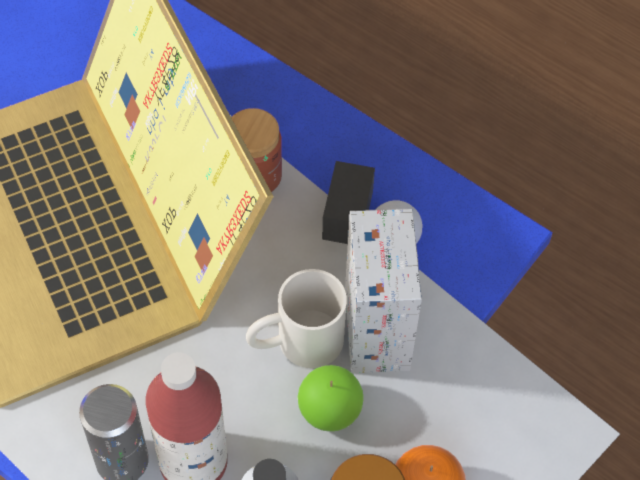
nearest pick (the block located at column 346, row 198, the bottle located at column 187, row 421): The bottle.
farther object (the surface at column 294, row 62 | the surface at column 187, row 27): The surface at column 294, row 62.
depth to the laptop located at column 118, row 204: 1.60 metres.
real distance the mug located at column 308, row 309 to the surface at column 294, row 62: 1.25 metres.
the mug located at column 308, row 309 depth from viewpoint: 1.54 metres.
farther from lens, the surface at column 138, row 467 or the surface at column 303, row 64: The surface at column 303, row 64.
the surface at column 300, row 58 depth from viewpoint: 2.73 metres.
